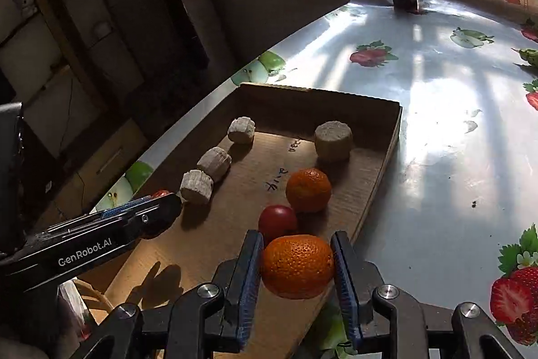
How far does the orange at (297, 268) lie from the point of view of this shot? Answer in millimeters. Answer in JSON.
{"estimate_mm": 104}
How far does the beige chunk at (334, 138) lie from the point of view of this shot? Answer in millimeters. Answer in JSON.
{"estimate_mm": 237}
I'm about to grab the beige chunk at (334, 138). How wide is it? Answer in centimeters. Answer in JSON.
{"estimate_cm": 3.3}
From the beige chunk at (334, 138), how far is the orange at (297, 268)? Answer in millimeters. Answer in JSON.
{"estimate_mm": 152}
